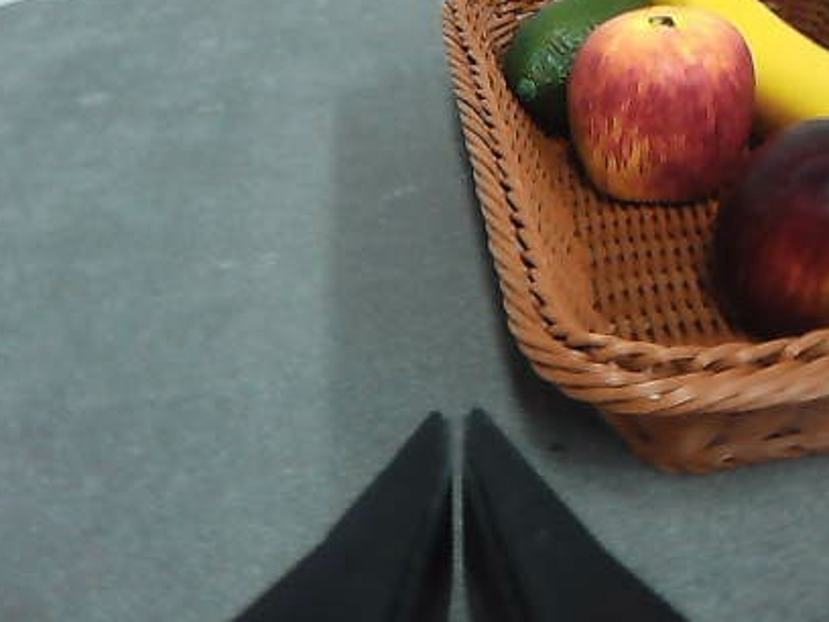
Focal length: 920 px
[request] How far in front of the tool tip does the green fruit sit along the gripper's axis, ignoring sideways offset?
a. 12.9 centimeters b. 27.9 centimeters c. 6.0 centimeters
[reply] b. 27.9 centimeters
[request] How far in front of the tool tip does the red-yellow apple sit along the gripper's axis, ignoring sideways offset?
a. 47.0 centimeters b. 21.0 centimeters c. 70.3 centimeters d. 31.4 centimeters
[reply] b. 21.0 centimeters
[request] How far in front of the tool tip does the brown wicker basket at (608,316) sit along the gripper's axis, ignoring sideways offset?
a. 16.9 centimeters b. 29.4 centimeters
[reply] a. 16.9 centimeters
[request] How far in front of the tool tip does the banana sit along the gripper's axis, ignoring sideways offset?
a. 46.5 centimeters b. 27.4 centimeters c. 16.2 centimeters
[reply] b. 27.4 centimeters
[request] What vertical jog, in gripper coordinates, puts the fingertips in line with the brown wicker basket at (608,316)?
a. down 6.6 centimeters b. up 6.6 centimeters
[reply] a. down 6.6 centimeters
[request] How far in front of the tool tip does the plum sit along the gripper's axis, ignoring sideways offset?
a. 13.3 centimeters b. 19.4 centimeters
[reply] a. 13.3 centimeters
